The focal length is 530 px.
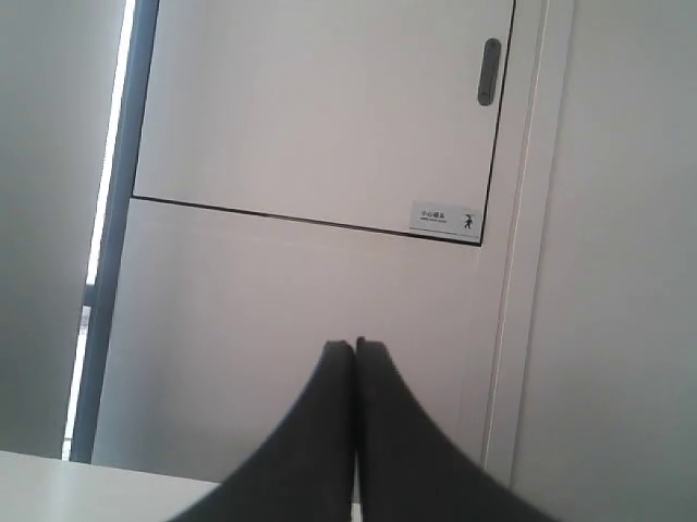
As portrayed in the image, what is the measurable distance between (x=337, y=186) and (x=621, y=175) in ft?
1.893

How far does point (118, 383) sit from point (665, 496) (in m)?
1.126

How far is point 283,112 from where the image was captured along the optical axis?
46.08 inches

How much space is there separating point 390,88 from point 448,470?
1.144 meters

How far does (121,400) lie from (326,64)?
0.853m

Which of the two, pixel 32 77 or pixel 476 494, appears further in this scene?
pixel 32 77

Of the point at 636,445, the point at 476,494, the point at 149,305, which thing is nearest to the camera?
the point at 476,494

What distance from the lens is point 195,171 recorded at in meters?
1.181

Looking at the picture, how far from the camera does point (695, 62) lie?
1.084 m

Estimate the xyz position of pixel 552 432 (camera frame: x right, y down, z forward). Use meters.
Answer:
(0.405, 0.385, 1.064)

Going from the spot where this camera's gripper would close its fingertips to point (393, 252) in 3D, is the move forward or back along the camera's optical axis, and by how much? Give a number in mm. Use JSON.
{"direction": "forward", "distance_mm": 1018}

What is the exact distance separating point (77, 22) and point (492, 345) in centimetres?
110.4

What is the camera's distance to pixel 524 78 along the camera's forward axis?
1.122 metres

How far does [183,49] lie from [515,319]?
919 mm

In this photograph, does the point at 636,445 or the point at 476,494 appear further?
the point at 636,445

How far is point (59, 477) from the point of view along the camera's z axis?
0.705 m

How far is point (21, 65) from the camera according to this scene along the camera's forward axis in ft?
3.771

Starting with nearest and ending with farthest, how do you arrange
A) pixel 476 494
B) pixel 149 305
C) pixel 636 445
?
1. pixel 476 494
2. pixel 636 445
3. pixel 149 305

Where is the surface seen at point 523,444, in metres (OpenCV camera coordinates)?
(0.349, 0.410, 1.069)

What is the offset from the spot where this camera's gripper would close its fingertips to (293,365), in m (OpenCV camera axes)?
(-0.115, 0.242, 1.020)

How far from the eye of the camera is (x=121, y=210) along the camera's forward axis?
118.1 centimetres

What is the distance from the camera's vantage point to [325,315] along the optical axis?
1.142 m

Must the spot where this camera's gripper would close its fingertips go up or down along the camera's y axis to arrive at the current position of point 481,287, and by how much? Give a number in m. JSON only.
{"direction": "down", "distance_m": 0.073}

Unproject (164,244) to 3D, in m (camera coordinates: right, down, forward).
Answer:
(-0.399, 0.016, 1.179)

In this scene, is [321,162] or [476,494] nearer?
[476,494]

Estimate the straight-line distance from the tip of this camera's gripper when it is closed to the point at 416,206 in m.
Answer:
1.035

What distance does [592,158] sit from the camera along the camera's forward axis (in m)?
1.095
